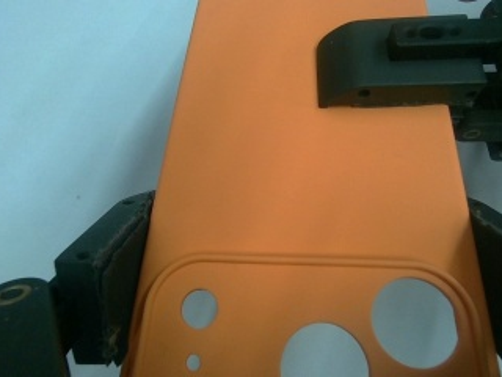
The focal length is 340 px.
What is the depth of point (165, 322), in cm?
6.6
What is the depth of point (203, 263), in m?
0.069
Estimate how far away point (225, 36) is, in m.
0.088
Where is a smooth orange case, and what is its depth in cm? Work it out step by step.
Location: (309, 208)
Opposite edges: (159, 187), (463, 187)
Apparent size = 463 - 159 = 304 px
True size ≈ 6.6 cm
Distance from the camera = focal length * true size / apparent size = 340 * 6.6 / 304 = 7.4 cm
